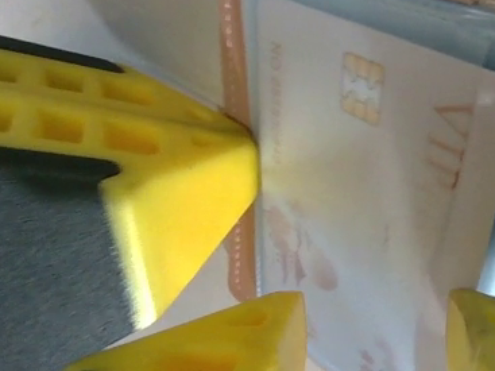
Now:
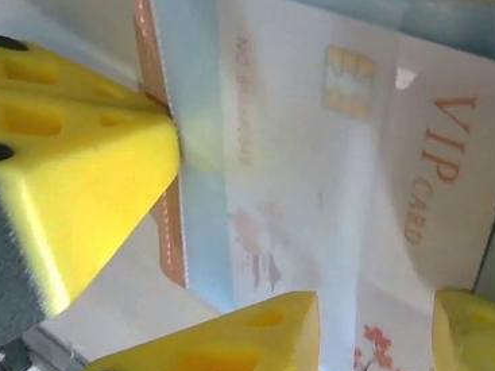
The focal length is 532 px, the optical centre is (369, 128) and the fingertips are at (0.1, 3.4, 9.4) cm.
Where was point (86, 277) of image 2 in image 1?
[174, 291]
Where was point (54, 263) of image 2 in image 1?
[147, 277]
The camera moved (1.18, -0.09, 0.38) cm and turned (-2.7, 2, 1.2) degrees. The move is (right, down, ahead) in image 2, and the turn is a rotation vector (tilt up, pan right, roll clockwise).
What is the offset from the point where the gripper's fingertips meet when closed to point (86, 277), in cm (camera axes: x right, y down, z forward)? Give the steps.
Match in image 1: (174, 291)
Lens distortion: small
Corrected for the turn = (174, 291) rotated by (2.7, -2, -1.2) degrees = (159, 270)
Disparity in x = 159 − 86 = 73 px
Pixels from centre = 159 − 369 = -210 px
Depth = (focal length × move right − pixels from centre × move ahead) / disparity = (532 × 1.18 − (-210) × 0.38) / 73 = (627.76 − (-79.8)) / 73 = 707.56 / 73 = 9.7 cm
Right of the camera = (x − centre x) × depth / focal length = (86 − 369) × 9.7 / 532 = -5.2 cm
Down from the camera = (y − centre y) × depth / focal length = (277 − 128) × 9.7 / 532 = 2.7 cm
From the fingertips = (right, down, depth) − fingertips = (-5.2, 2.7, 9.7) − (0.1, 3.4, 9.4) = (-5.3, -0.7, 0.3) cm
Would the fingertips close on that exact spot? no
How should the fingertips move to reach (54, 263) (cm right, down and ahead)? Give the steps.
Match in image 1: (147, 277)
Lens distortion: small
Corrected for the turn = (147, 277) rotated by (2.7, -2, -1.2) degrees = (131, 257)
Disparity in x = 131 − 54 = 77 px
Pixels from centre = 131 − 369 = -238 px
Depth = (focal length × move right − pixels from centre × move ahead) / disparity = (532 × 1.18 − (-238) × 0.38) / 77 = (627.76 − (-90.44)) / 77 = 718.2 / 77 = 9.3 cm
Right of the camera = (x − centre x) × depth / focal length = (54 − 369) × 9.3 / 532 = -5.5 cm
Down from the camera = (y − centre y) × depth / focal length = (263 − 128) × 9.3 / 532 = 2.4 cm
From the fingertips = (right, down, depth) − fingertips = (-5.5, 2.4, 9.3) − (0.1, 3.4, 9.4) = (-5.6, -1.0, -0.1) cm
Would the fingertips close on that exact spot? no
